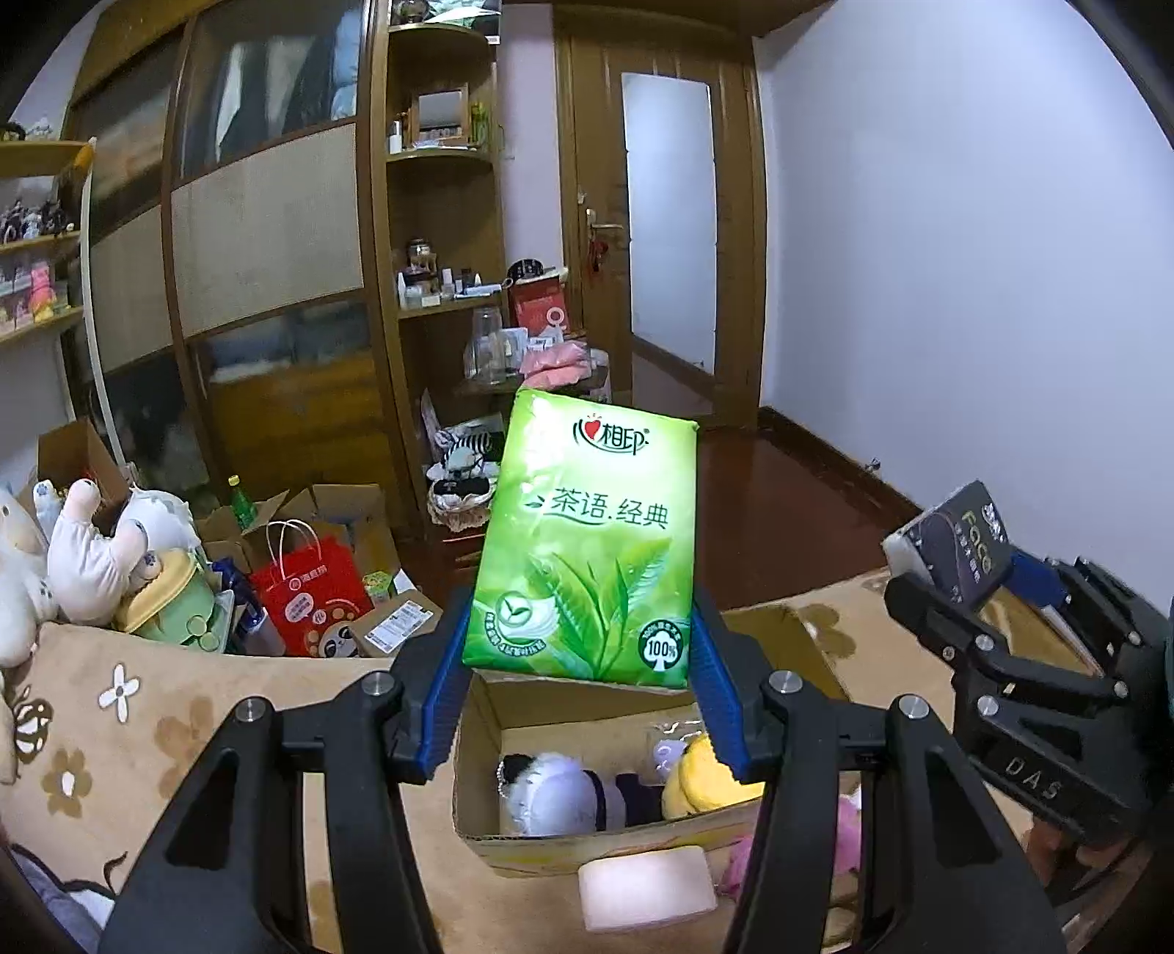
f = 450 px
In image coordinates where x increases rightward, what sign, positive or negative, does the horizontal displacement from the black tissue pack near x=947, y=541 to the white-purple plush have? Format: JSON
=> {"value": "negative"}
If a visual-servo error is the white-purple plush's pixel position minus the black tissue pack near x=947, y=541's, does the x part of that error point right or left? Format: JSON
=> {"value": "left"}
